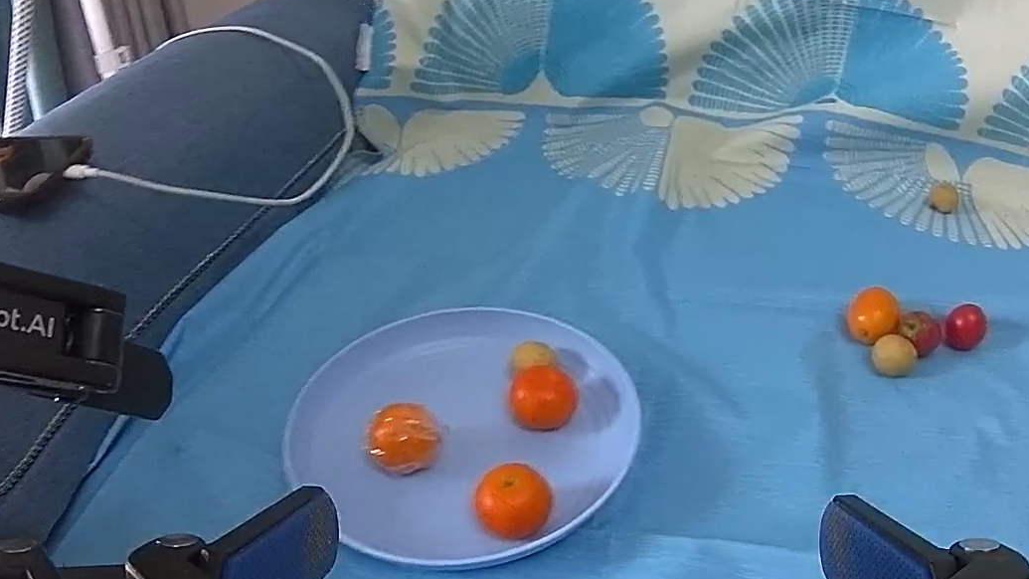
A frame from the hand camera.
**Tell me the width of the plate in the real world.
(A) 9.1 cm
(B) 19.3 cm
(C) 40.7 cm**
B

